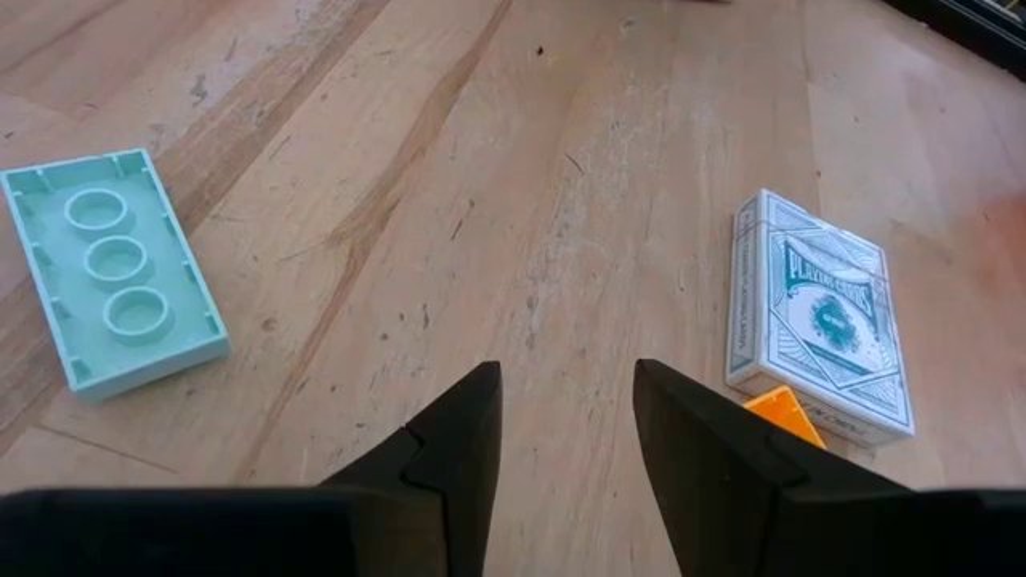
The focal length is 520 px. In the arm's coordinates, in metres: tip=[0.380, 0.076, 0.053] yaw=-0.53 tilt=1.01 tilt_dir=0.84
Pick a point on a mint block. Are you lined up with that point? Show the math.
Mint block: pixel (109, 268)
Going straight down, the gripper lands at: (498, 453)
Error right in the picture ≈ -0.106 m
Error up in the picture ≈ 0.031 m
Picture right, in the arm's axes = (cos(yaw), sin(yaw)) = (cos(-0.53), sin(-0.53)) = (0.863, -0.506)
Picture up, in the arm's axes = (-sin(yaw), cos(yaw)) = (0.506, 0.863)
Move = error right * picture right + error up * picture up = -0.106 * (0.863, -0.506) + 0.031 * (0.506, 0.863) = (-0.076, 0.080) m
Target = tip + move = (0.380, 0.076) + (-0.076, 0.080) = (0.304, 0.156) m
Length of the move = sqrt((-0.076)^2 + 0.080^2) = 0.110 m
Lined up (within 0.02 m)? 0.110 >= 0.02, so no
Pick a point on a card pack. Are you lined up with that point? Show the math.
Card pack: pixel (821, 314)
Going straight down, the gripper lands at: (498, 453)
Error right in the picture ≈ 0.120 m
Error up in the picture ≈ 0.059 m
Picture right, in the arm's axes = (cos(yaw), sin(yaw)) = (cos(-0.53), sin(-0.53)) = (0.863, -0.506)
Picture up, in the arm's axes = (-sin(yaw), cos(yaw)) = (0.506, 0.863)
Move = error right * picture right + error up * picture up = 0.120 * (0.863, -0.506) + 0.059 * (0.506, 0.863) = (0.133, -0.010) m
Target = tip + move = (0.380, 0.076) + (0.133, -0.010) = (0.513, 0.066) m
Length of the move = sqrt(0.133^2 + (-0.010)^2) = 0.133 m
Lined up (within 0.02 m)? 0.133 >= 0.02, so no
